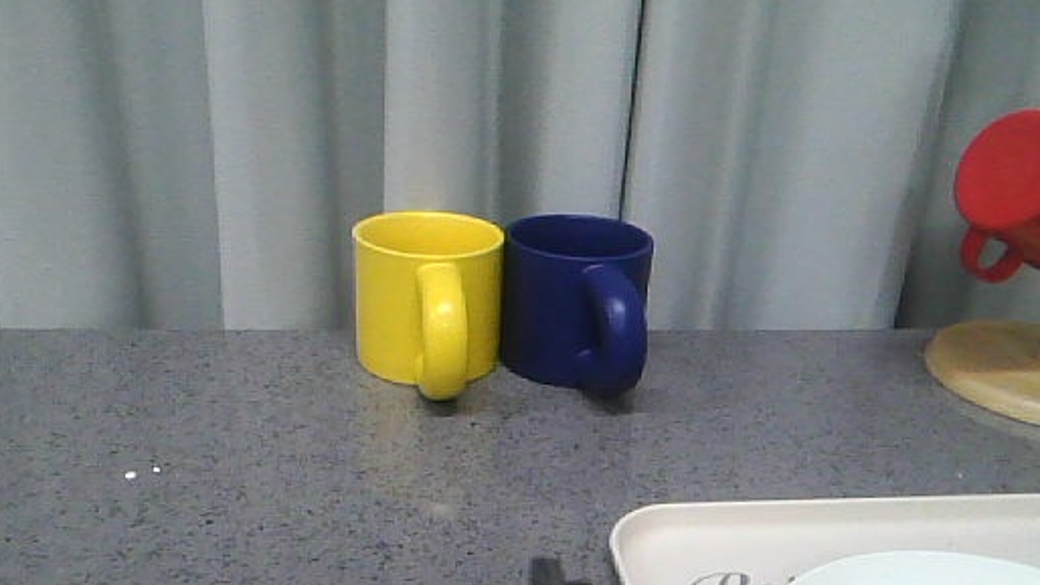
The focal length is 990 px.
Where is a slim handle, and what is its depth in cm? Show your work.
Position in the image: (444, 363)
Edges: (441, 264), (441, 399)
Apparent span = 399 - 264 = 135 px
True span ≈ 7.4 cm
Distance = focal length × true span / apparent span = 990 × 7.4 / 135 = 54.3 cm
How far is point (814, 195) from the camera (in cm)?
65.0
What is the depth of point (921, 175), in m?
0.65
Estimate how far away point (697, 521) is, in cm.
45.6
